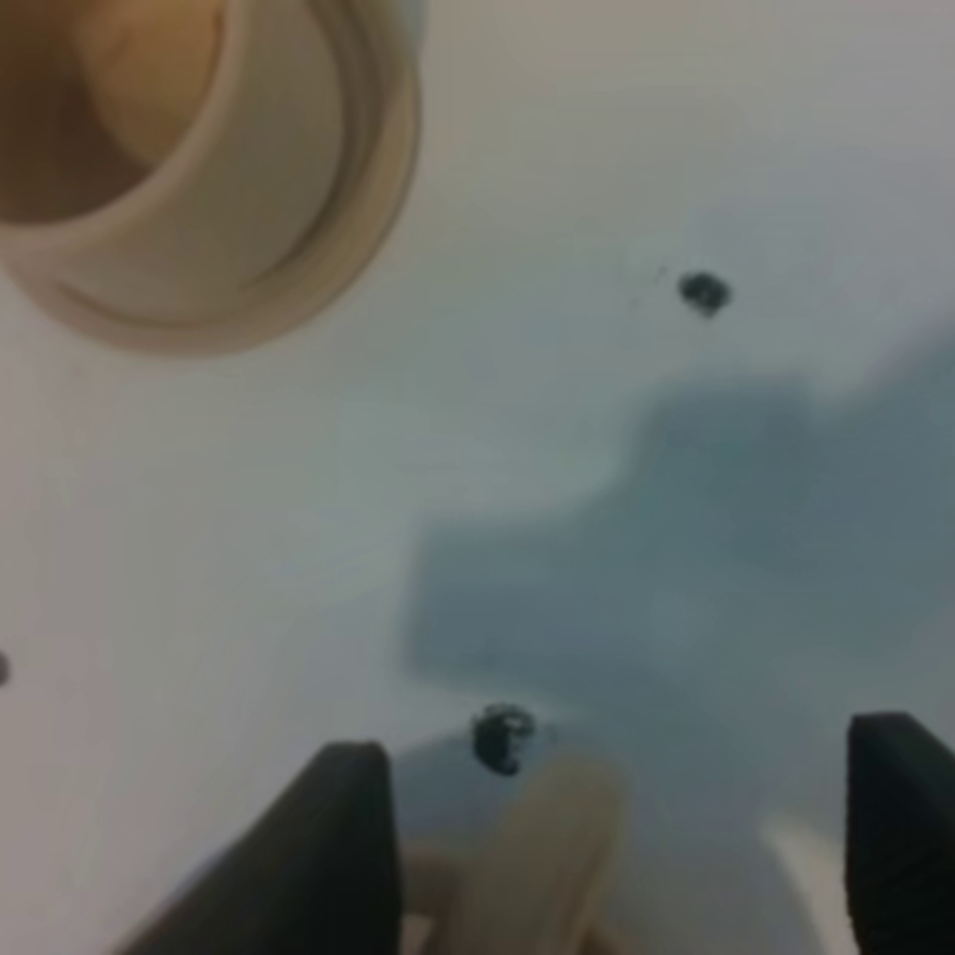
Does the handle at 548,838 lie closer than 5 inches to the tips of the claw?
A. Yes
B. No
A
